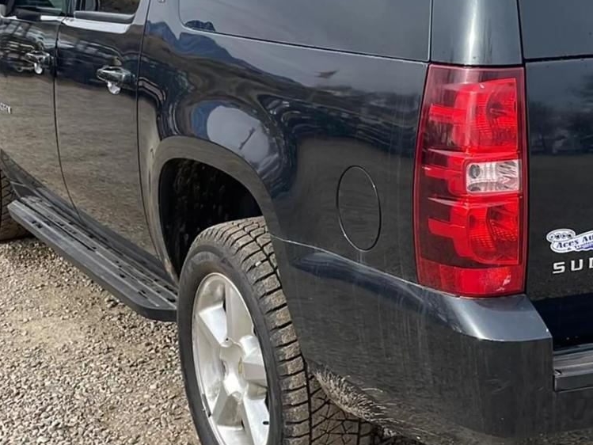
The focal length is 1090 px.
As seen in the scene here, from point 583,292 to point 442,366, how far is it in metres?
0.35

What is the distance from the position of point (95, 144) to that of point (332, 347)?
1681 millimetres

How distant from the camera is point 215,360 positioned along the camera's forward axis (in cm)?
332

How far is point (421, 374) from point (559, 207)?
490 mm

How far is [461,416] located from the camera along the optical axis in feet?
7.78

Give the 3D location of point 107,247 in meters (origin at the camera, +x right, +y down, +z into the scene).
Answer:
(-0.72, 0.09, 4.38)

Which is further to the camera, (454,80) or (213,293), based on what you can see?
(213,293)

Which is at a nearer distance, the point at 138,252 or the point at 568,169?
the point at 568,169

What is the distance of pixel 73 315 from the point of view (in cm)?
481

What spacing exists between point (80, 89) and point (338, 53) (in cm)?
169

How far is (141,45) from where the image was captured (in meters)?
3.53

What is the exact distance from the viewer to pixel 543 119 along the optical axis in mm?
2225

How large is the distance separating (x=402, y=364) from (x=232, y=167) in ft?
2.62

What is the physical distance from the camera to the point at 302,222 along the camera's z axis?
2.69 meters

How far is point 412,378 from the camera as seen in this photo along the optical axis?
8.09ft

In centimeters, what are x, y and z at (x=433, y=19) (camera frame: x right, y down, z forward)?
(29, -44, 232)

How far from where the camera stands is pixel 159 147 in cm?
339

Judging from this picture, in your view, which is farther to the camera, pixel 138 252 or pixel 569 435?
pixel 138 252

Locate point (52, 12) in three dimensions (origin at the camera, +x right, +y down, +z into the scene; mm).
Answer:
(-934, -821, 4387)

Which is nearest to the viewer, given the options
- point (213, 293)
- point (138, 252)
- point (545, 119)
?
point (545, 119)

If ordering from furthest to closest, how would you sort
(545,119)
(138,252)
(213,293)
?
(138,252) → (213,293) → (545,119)

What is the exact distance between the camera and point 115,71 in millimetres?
3698

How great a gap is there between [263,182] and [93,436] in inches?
53.0
